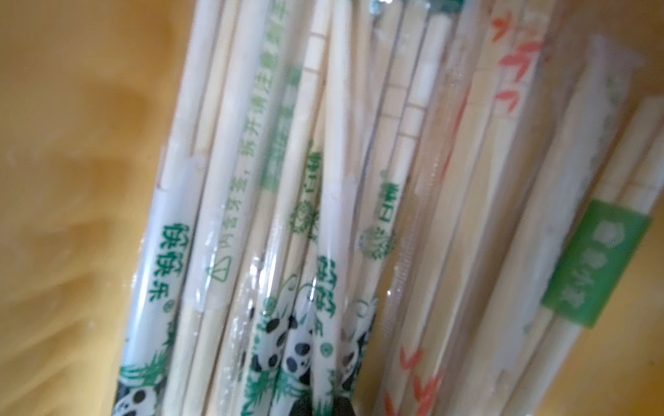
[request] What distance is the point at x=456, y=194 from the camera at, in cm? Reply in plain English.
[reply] Estimated at 7.7cm.
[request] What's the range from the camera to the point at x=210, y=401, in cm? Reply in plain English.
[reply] 8.5cm, roughly.
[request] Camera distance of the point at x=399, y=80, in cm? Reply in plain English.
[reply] About 7.5cm.
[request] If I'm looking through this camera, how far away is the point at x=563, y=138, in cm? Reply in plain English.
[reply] Estimated at 7.7cm.
